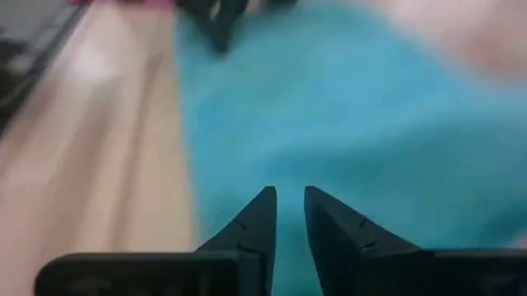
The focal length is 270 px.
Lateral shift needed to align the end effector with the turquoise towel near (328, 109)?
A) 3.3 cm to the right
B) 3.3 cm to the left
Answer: A
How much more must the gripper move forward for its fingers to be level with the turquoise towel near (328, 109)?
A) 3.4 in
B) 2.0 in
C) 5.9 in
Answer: A
